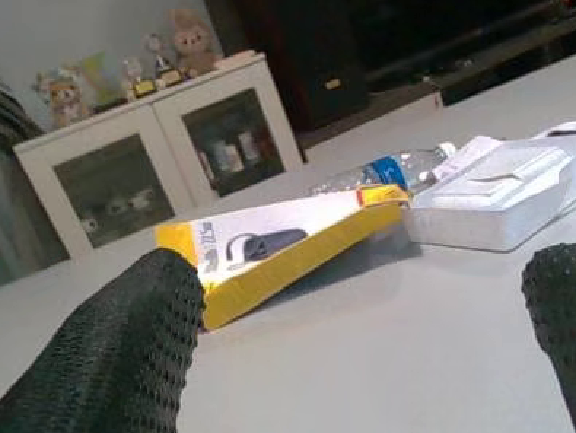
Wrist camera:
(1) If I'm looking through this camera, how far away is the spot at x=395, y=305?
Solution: 385 millimeters
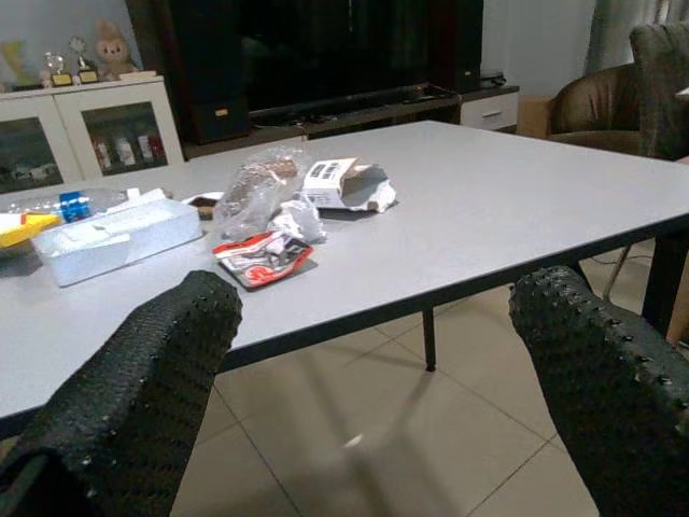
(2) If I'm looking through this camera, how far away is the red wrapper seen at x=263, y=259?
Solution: 371 millimeters
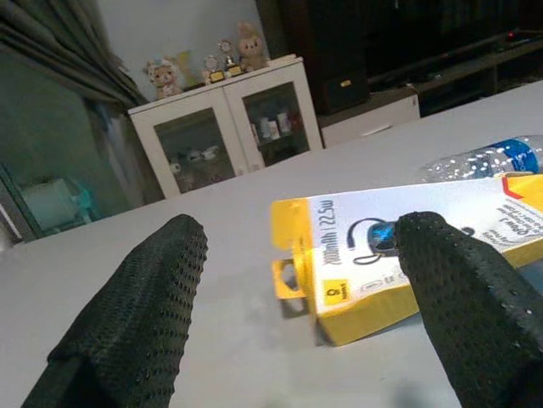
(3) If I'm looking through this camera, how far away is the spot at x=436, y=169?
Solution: 326 millimeters
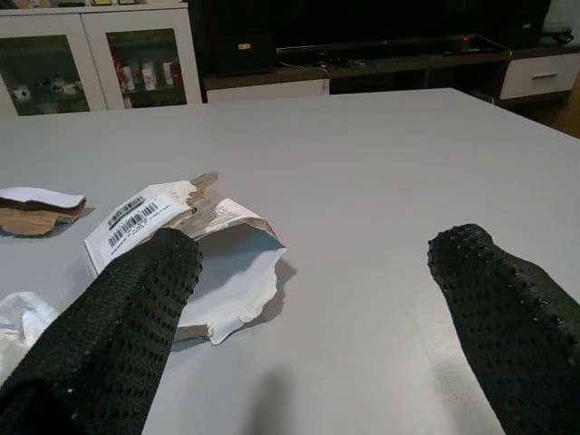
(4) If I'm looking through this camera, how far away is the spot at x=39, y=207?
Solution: 278 millimeters
